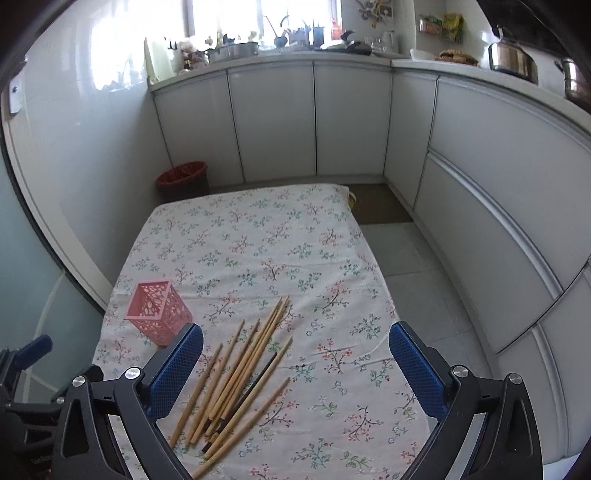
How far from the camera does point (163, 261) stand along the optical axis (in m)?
0.48

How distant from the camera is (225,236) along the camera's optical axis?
526 mm

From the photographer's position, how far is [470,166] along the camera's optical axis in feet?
1.68

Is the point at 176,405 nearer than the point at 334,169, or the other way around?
the point at 176,405

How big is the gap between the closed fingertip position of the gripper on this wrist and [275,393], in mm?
217

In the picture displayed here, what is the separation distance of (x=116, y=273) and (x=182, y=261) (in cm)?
40.4

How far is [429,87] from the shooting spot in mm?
570

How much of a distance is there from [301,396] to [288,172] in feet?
3.66

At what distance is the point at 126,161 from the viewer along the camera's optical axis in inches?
25.88

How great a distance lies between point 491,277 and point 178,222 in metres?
0.93

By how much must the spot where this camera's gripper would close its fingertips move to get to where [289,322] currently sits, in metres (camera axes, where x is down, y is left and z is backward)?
(0.067, 0.013, -0.233)

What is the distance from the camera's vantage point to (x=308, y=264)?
17.80 inches

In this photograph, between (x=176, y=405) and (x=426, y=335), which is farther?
(x=426, y=335)

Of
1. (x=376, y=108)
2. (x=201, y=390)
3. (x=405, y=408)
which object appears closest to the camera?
(x=405, y=408)

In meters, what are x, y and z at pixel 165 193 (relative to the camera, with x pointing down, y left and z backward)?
(-0.300, 0.597, -0.880)

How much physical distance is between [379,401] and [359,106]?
1178mm

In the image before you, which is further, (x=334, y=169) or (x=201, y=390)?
(x=334, y=169)

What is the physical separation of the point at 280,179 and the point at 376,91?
28.12 inches

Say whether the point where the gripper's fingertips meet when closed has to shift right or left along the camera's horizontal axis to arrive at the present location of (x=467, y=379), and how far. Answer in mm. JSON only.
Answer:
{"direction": "right", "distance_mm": 61}

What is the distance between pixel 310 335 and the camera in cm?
34.7

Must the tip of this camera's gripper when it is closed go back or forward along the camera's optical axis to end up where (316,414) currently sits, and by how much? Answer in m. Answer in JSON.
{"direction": "forward", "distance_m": 0.129}

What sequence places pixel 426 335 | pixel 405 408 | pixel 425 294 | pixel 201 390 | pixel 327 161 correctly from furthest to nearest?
1. pixel 327 161
2. pixel 425 294
3. pixel 426 335
4. pixel 201 390
5. pixel 405 408

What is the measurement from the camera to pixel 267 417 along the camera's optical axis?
258 millimetres

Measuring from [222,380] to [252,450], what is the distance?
4.66 inches

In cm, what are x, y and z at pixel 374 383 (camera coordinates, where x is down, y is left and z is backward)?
(17.8, -11.2, -28.1)

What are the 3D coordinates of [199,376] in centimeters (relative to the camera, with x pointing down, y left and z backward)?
(18.3, 15.2, -30.0)

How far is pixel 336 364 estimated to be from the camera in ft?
1.01
